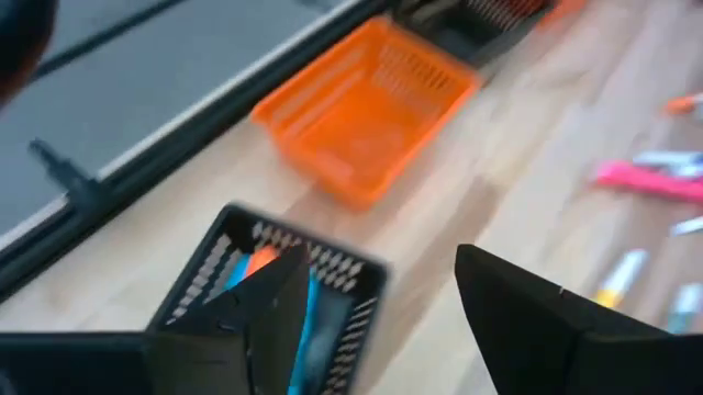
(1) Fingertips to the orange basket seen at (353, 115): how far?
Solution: That's about 0.249 m.
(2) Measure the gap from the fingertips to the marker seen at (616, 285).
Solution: roughly 0.256 m
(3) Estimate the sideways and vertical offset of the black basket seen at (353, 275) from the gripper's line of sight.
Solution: Correction is 0.011 m to the left and 0.071 m down.
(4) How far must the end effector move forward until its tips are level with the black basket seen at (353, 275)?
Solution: Approx. 0.106 m.
